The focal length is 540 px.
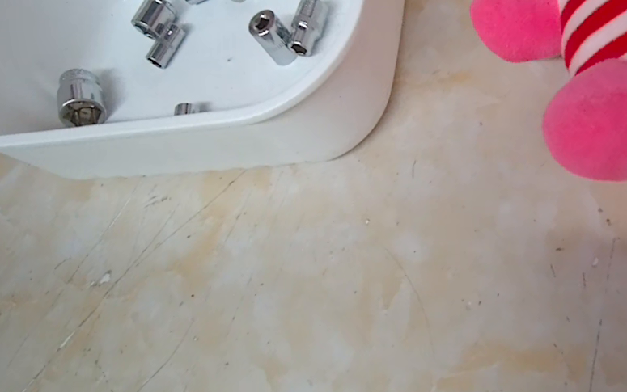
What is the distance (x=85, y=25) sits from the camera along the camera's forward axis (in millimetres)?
410

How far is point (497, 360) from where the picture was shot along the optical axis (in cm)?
20.8

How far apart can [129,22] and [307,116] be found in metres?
0.222

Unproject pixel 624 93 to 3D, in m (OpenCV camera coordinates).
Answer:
(0.096, -0.030, 0.150)

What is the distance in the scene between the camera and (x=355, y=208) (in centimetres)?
26.9

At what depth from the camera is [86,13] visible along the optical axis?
1.348 ft

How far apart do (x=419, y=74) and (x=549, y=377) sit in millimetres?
155

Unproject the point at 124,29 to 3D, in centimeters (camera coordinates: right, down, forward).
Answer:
(-12.1, -10.7, 41.0)

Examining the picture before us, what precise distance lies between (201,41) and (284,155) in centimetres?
13.2

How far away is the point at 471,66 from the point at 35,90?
266mm

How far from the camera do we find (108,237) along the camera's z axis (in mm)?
341

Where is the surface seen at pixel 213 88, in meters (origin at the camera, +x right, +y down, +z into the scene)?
(-0.054, -0.061, 0.347)

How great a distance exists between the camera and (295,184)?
292mm

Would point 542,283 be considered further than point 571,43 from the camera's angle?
Yes

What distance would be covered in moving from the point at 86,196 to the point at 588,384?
0.296 meters

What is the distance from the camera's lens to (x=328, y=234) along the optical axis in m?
0.270

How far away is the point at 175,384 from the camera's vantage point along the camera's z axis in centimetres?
27.9

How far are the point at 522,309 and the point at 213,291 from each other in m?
0.152

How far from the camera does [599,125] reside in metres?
0.155
